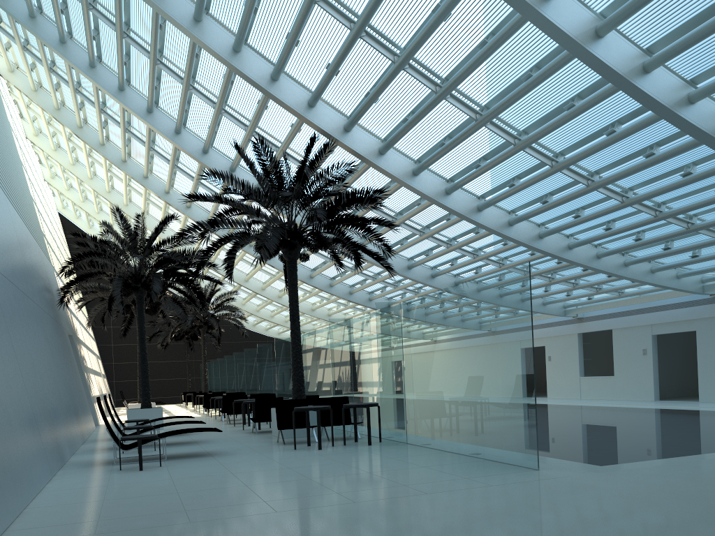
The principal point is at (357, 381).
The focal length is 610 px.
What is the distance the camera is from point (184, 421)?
13.6 m

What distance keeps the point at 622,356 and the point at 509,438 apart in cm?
1575

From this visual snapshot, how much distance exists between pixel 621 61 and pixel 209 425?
1444 cm

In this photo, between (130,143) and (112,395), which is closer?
(130,143)

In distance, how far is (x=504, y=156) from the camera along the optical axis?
1260 centimetres

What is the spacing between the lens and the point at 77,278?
1744cm

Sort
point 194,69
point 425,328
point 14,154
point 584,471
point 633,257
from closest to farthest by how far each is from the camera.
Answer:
1. point 584,471
2. point 425,328
3. point 194,69
4. point 633,257
5. point 14,154

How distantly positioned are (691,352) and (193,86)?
19281 millimetres

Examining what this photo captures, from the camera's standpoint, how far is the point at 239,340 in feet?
144

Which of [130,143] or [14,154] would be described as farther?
[130,143]

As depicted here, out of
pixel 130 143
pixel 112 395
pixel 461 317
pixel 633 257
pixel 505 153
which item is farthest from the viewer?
pixel 112 395

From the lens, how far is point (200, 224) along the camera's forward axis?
13364mm

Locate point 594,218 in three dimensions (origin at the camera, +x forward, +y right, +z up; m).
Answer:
(14.06, 5.47, 3.75)

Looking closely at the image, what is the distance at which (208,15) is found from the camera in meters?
13.1

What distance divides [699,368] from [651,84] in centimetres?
1235

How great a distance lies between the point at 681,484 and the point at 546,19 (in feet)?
21.6

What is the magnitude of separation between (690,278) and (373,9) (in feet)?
40.8

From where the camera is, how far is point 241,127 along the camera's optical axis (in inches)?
644

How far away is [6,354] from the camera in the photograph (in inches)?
325

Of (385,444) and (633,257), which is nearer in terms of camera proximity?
(385,444)

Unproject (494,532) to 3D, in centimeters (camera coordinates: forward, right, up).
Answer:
(483, 109, -120)

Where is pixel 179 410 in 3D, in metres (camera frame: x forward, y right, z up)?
(31.83, -9.29, -1.51)

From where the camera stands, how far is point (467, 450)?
9.32 m
